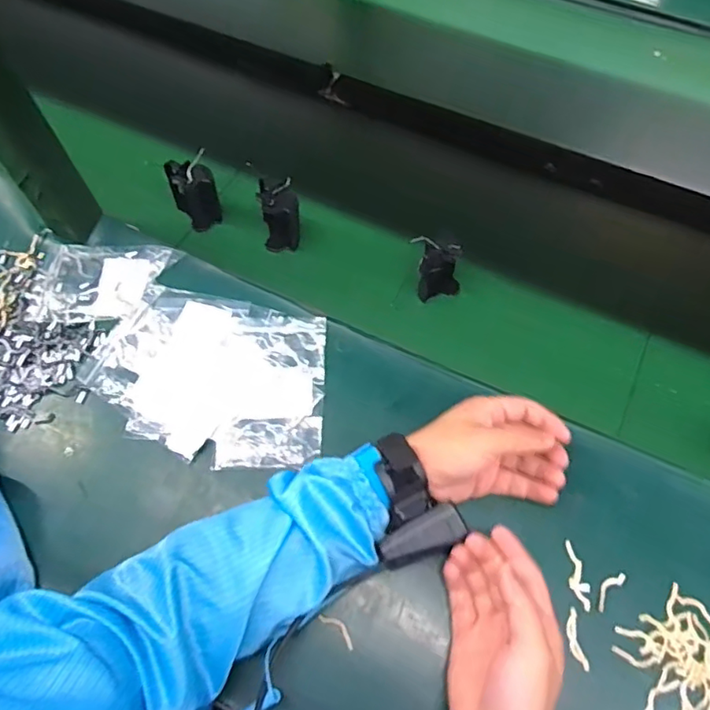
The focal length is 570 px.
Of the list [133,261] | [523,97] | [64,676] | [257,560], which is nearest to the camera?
[64,676]

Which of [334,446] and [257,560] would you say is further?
[334,446]

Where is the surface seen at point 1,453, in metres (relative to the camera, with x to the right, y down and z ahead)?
(-0.327, 0.092, 0.533)

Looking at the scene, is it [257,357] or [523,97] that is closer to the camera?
[257,357]

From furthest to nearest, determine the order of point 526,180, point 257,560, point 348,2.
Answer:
point 348,2 → point 526,180 → point 257,560

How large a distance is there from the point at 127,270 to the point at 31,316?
0.10 meters

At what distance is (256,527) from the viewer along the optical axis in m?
0.43

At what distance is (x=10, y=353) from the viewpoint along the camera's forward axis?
57.0cm

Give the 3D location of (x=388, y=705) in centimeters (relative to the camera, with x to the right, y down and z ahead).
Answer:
(2.6, 26.8, 43.6)

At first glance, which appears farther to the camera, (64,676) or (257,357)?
(257,357)

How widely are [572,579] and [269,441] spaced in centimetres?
28.7

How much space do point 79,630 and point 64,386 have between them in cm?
25.8

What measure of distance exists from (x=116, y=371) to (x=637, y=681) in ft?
1.72

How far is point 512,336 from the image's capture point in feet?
1.98

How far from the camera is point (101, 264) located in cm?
61.0

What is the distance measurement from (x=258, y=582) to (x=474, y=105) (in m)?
1.06

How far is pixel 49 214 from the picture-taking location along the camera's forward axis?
58.5 centimetres

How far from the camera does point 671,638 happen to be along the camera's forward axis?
45.1 centimetres

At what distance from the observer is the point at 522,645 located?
1.269 ft

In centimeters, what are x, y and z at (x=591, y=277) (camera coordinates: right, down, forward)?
(35.0, -11.4, 83.6)

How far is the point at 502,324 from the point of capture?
60.4 cm

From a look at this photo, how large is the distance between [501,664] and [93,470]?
0.38 meters

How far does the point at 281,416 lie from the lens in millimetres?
535
